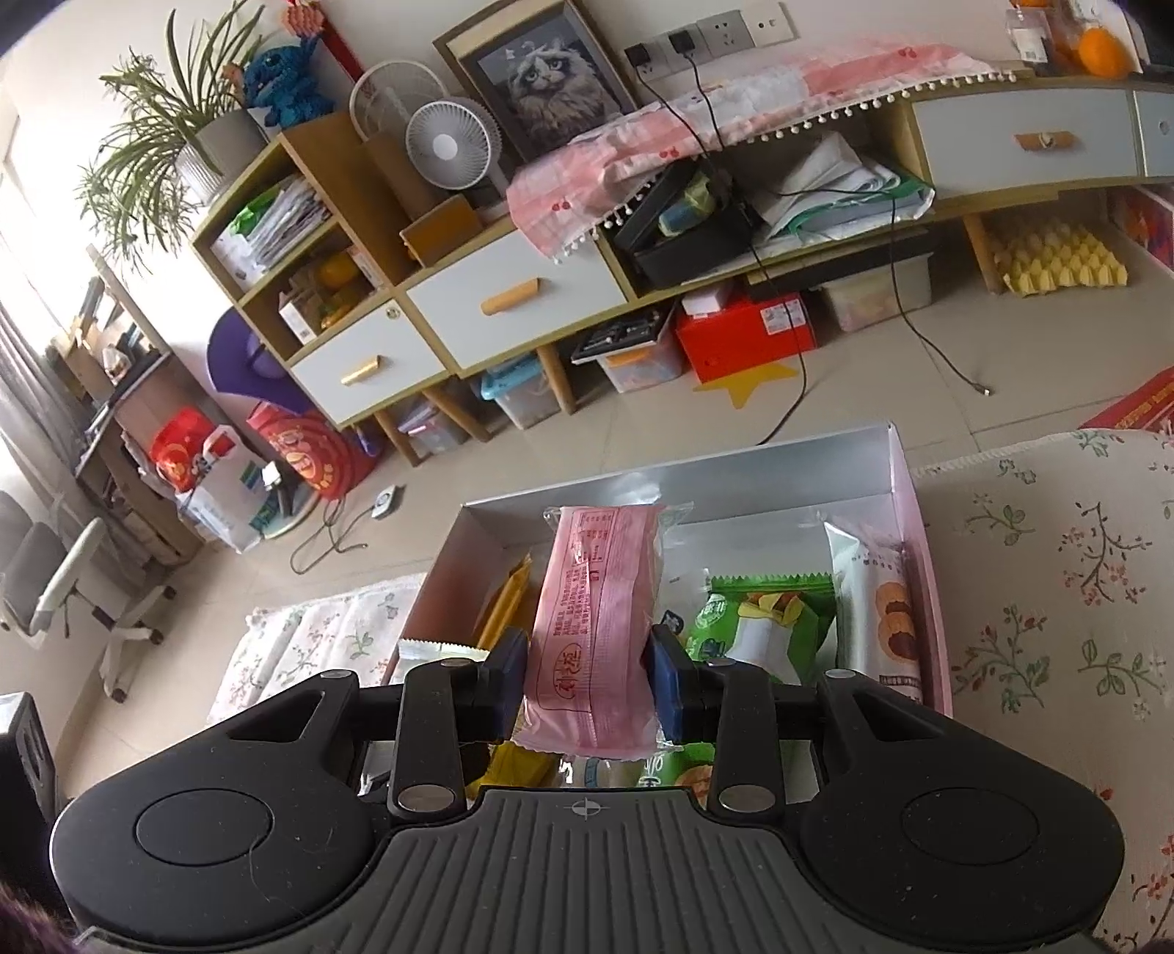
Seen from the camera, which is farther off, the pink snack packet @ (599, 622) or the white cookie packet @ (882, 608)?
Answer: white cookie packet
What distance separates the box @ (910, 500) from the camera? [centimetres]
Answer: 19.4
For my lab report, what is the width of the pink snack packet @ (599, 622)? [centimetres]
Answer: 2.9
